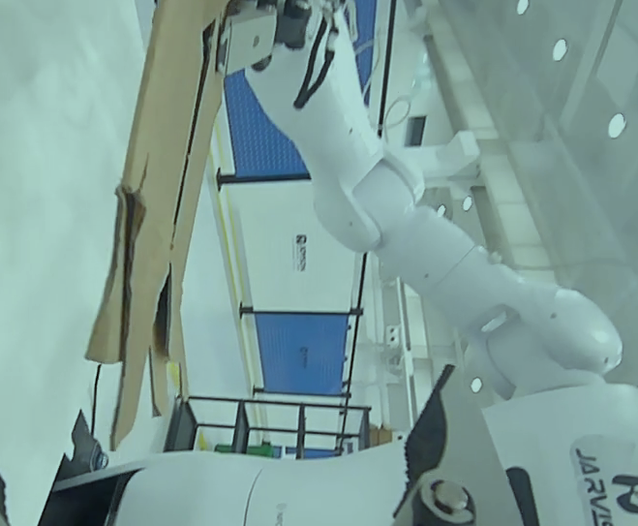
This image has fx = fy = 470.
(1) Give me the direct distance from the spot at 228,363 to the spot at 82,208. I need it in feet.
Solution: The spot at 228,363 and the spot at 82,208 are 11.6 feet apart.
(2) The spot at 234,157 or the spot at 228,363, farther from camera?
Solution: Measured from the camera, the farther of the spot at 234,157 and the spot at 228,363 is the spot at 228,363.
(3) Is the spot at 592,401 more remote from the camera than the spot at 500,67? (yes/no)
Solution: no
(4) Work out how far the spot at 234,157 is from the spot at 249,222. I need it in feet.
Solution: The spot at 234,157 and the spot at 249,222 are 1.9 feet apart.
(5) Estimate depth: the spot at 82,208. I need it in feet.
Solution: The spot at 82,208 lies at roughly 1.4 feet from the camera.
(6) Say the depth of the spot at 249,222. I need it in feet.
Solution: The picture puts the spot at 249,222 at a depth of 12.2 feet.
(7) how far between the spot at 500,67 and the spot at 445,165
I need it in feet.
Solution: Taking depth into account, the spot at 500,67 and the spot at 445,165 are 4.2 feet apart.
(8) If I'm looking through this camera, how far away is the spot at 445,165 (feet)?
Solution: The spot at 445,165 is at a depth of 19.8 feet.
